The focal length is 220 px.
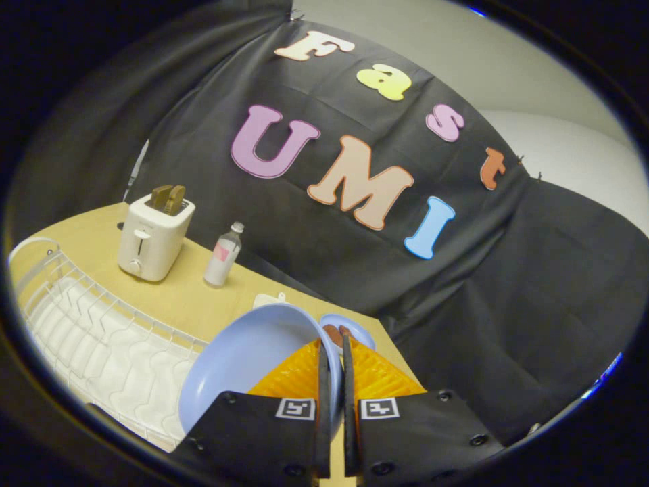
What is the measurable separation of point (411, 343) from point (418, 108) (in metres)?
1.430

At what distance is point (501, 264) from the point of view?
938 mm

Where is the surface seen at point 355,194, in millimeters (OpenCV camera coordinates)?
(123, -224, 853)

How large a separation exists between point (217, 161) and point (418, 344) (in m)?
1.432

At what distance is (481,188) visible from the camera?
3.045 feet

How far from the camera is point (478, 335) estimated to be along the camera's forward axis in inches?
32.35

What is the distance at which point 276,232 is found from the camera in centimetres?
85.0

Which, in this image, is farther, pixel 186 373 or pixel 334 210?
pixel 334 210

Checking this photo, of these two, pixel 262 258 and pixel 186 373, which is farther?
pixel 262 258

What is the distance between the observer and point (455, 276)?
1.006 meters

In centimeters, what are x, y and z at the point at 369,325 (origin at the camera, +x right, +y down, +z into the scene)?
(17.2, 36.2, 79.1)

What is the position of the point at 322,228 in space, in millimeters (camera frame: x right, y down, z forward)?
(-7, -69, 868)

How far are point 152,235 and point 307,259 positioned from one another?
0.614m

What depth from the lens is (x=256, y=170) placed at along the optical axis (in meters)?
0.781

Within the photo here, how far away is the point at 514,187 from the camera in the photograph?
95.6cm

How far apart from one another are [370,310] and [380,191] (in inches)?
24.07

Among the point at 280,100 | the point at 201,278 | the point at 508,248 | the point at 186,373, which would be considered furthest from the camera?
the point at 508,248

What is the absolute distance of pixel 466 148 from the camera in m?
0.863

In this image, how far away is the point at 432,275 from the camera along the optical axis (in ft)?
3.145

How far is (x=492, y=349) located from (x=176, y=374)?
1198mm

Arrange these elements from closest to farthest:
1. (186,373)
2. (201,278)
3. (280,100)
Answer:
(186,373)
(201,278)
(280,100)

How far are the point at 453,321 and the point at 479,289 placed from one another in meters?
0.251

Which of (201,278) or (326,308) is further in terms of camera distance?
(326,308)
